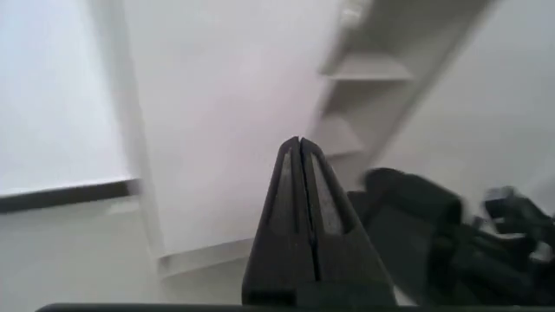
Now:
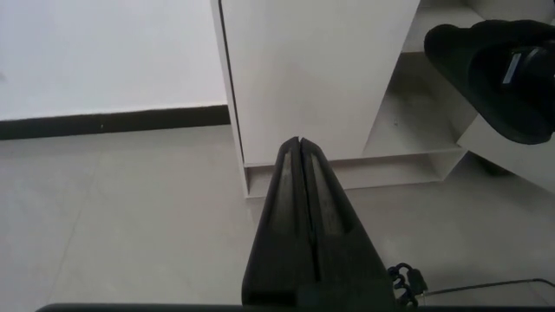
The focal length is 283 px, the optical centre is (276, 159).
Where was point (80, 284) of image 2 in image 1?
out of view
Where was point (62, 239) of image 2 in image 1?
out of view
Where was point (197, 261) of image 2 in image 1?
out of view
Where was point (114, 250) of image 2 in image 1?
out of view
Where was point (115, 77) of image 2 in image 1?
out of view
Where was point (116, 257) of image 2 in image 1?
out of view
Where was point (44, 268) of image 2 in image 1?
out of view
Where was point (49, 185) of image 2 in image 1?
out of view
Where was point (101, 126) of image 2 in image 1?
out of view
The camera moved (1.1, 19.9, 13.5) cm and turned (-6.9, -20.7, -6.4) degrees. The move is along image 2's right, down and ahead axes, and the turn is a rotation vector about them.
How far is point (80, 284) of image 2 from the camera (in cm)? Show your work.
In image 1: out of view, so can't triangulate
Depth ~ 60.8 cm
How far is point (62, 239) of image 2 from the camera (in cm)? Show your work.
In image 1: out of view, so can't triangulate
Depth ~ 66.3 cm
